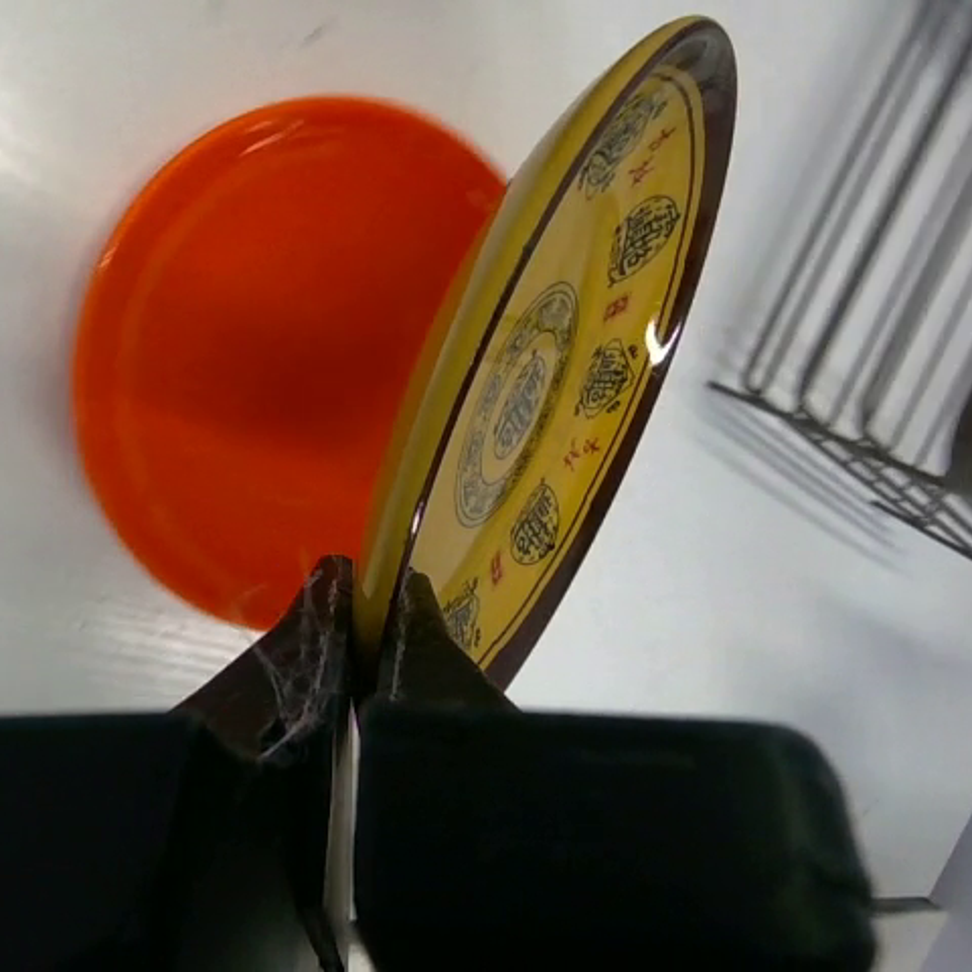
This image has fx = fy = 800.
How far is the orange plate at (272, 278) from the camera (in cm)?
21.4
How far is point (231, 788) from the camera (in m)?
0.044
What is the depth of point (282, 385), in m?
0.224
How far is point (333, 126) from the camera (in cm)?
20.7
